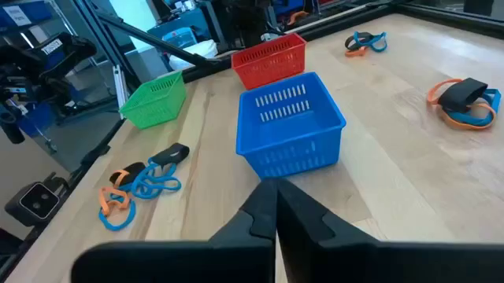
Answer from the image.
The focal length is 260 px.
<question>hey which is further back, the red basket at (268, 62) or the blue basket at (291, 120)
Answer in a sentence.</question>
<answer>Given the red basket at (268, 62) and the blue basket at (291, 120), the farther one from the lens is the red basket.</answer>
